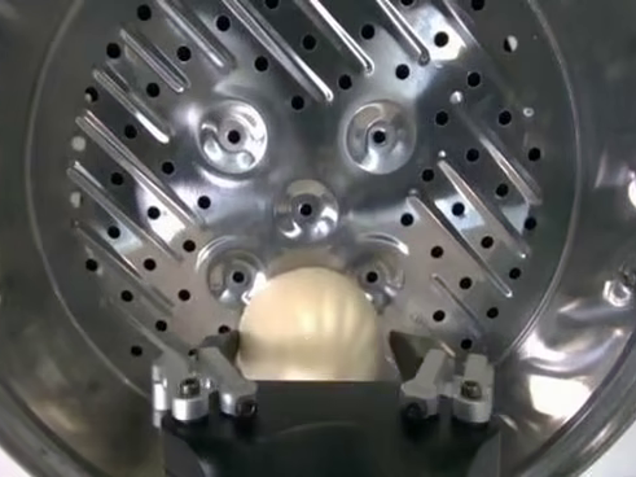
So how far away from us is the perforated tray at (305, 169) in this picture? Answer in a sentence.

The z-distance from the camera to the perforated tray at (305, 169) is 0.215 m.

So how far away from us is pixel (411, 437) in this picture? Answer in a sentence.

The z-distance from the camera to pixel (411, 437) is 0.138 m.

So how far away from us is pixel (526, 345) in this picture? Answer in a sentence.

The z-distance from the camera to pixel (526, 345) is 0.235 m.

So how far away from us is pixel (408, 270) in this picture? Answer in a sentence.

The z-distance from the camera to pixel (408, 270) is 0.230 m.

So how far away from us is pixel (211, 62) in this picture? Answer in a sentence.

The z-distance from the camera to pixel (211, 62) is 0.201 m.

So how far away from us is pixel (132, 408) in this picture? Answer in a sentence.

The z-distance from the camera to pixel (132, 408) is 0.230 m.

